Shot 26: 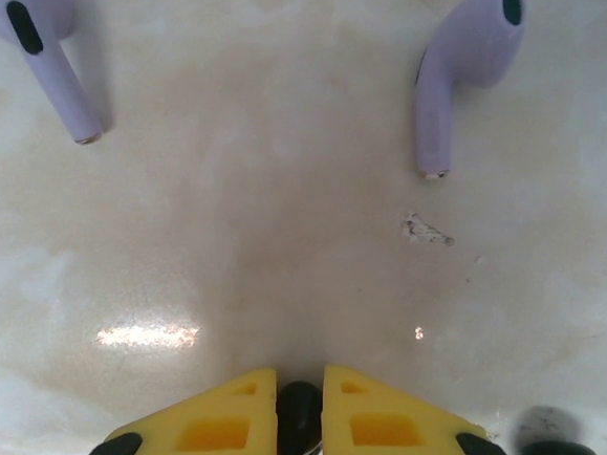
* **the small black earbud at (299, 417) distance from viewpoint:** 9 cm
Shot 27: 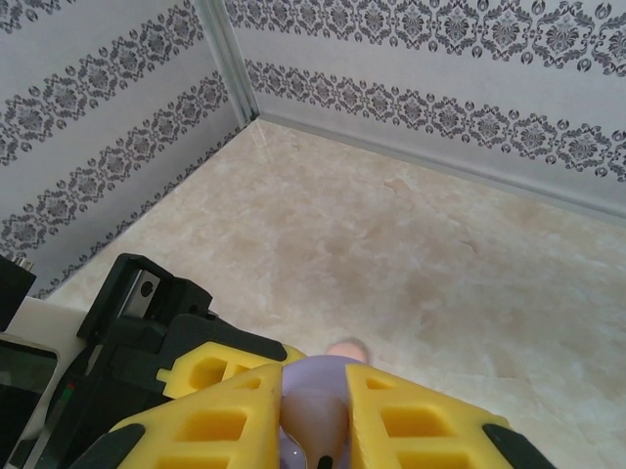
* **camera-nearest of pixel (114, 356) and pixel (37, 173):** pixel (114, 356)
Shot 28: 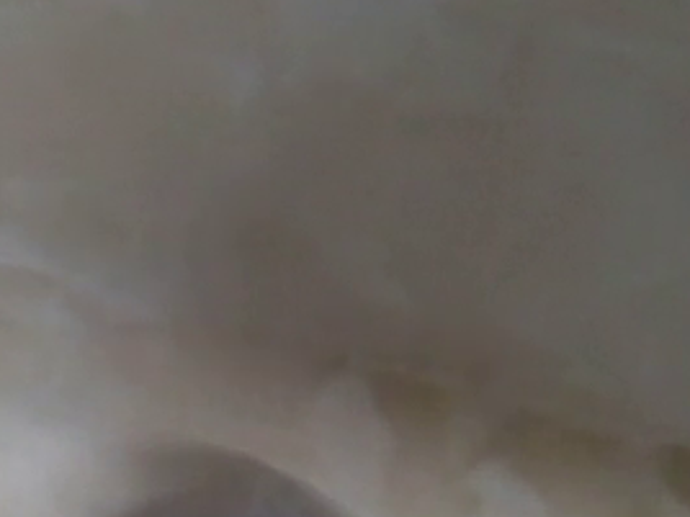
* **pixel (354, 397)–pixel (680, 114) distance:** 5 cm
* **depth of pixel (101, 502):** 13 cm
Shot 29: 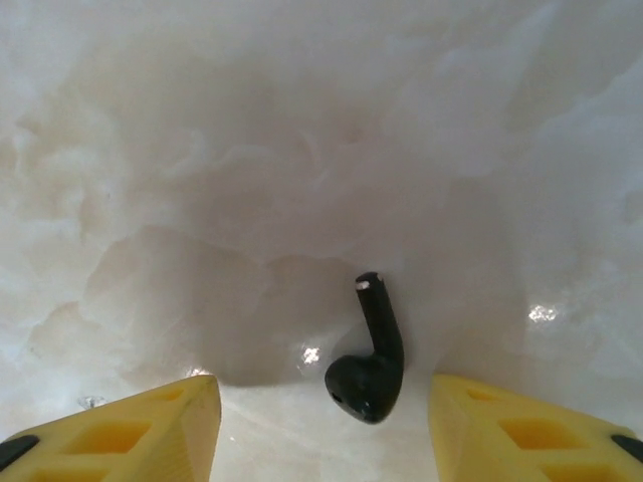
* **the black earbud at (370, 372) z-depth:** 9 cm
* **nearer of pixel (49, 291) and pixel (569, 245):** pixel (569, 245)
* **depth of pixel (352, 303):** 9 cm
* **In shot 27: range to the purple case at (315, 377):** 10 cm
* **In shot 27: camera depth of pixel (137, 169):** 72 cm
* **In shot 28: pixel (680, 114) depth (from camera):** 13 cm
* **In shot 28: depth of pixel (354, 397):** 13 cm
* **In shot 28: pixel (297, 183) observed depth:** 13 cm
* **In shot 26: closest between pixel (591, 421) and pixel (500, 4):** pixel (500, 4)
